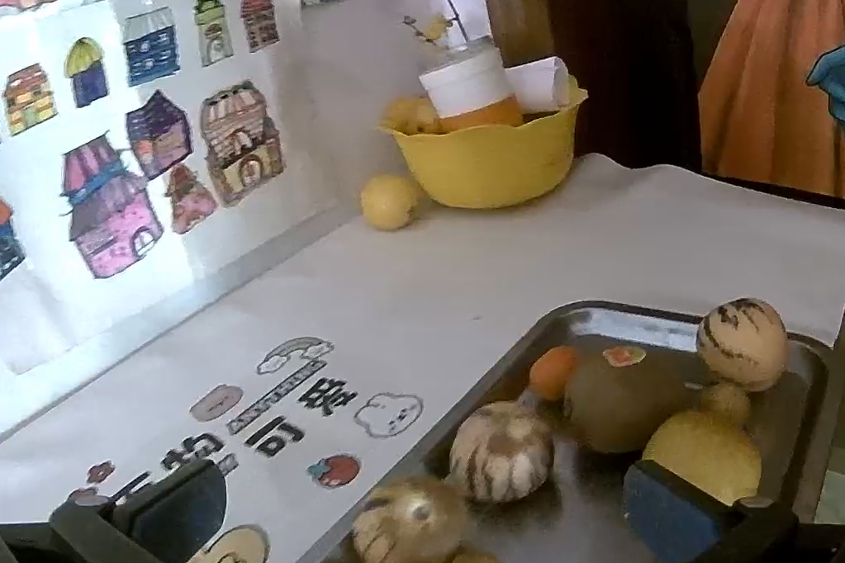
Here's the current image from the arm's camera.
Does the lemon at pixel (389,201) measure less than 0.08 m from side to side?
Yep

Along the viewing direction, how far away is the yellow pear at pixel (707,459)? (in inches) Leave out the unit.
9

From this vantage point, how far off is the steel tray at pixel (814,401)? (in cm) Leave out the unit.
29

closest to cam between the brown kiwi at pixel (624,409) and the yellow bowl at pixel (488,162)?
brown kiwi

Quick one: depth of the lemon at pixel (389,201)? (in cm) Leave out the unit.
59

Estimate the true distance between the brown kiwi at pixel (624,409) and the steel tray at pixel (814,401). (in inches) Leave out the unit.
5

